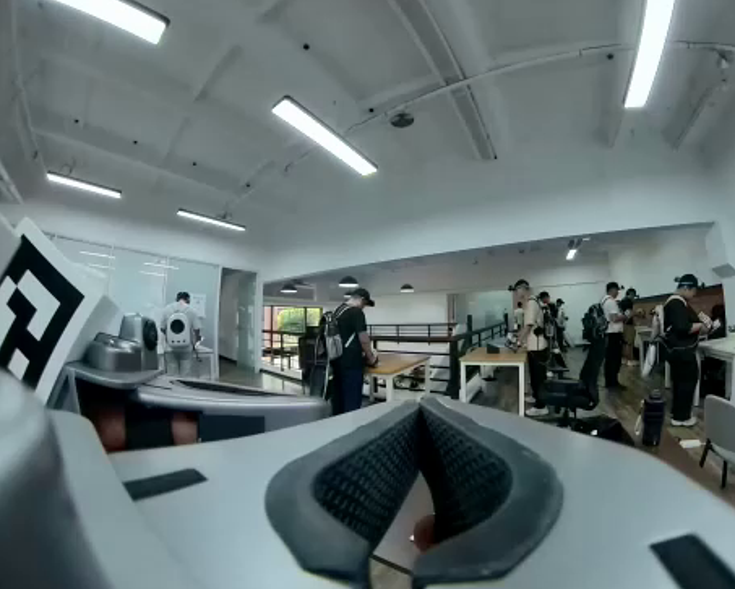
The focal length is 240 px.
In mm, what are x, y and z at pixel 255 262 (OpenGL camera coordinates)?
(-2511, 687, -5415)

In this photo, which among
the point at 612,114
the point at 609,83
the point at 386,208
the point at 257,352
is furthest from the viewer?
the point at 257,352

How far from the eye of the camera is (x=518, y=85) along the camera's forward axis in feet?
5.07

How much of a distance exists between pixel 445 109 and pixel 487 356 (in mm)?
2995

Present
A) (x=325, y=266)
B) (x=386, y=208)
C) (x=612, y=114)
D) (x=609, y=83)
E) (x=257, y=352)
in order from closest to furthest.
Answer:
1. (x=609, y=83)
2. (x=612, y=114)
3. (x=386, y=208)
4. (x=325, y=266)
5. (x=257, y=352)

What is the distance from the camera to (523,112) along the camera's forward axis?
73.25 inches

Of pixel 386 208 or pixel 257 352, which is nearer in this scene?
pixel 386 208

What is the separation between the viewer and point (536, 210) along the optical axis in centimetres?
231.7

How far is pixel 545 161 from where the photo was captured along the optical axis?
2.22m

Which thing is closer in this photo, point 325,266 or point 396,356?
point 396,356

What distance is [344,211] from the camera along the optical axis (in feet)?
13.61

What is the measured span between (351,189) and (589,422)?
4.32m

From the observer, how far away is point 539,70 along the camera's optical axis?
1.30 meters

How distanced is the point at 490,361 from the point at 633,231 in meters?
2.27

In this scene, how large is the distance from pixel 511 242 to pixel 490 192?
74.1 cm

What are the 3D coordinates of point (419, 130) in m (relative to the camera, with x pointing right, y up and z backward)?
(0.556, 2.009, -2.574)

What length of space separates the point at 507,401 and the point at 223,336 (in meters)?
6.71

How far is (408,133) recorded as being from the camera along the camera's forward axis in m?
2.67

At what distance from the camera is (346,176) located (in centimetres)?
375.0

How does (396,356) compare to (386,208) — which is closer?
(396,356)

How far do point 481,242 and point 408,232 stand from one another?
3.535 feet

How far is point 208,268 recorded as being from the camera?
15.491 ft

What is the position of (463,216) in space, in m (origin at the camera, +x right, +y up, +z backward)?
(1.218, 1.019, -2.898)
